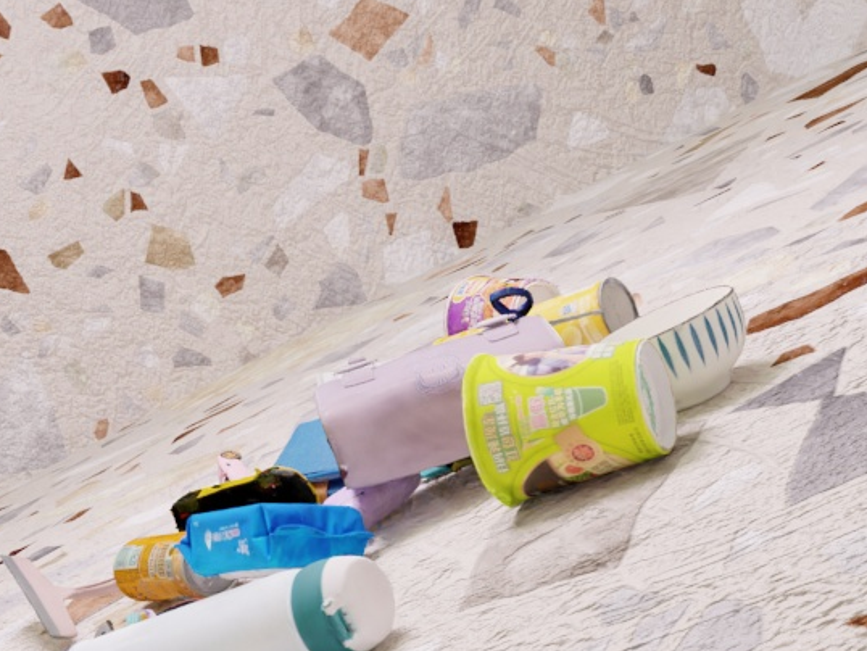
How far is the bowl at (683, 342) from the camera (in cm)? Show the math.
Endpoints: (616, 342), (729, 286)
True size ≈ 9.4 cm
Apparent size = √((729 - 616)² + (342 - 286)²) = 126 px
Focal length ≈ 1480 px
Distance = focal length × true size / apparent size = 1480 × 9.4 / 126 = 110.4 cm
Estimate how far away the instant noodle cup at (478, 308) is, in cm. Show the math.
Endpoints: (445, 328), (556, 287)
True size ≈ 12.6 cm
Apparent size = √((556 - 445)² + (328 - 287)²) = 118 px
Distance = focal length × true size / apparent size = 1480 × 12.6 / 118 = 158.0 cm
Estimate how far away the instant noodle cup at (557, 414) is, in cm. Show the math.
Endpoints: (463, 423), (676, 423)
True size ≈ 14.6 cm
Apparent size = 676 - 463 = 213 px
Distance = focal length × true size / apparent size = 1480 × 14.6 / 213 = 101.4 cm
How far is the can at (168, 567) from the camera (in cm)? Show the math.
Endpoints: (127, 597), (233, 580)
True size ≈ 9.2 cm
Apparent size = √((233 - 127)² + (597 - 580)²) = 107 px
Distance = focal length × true size / apparent size = 1480 × 9.2 / 107 = 127.3 cm
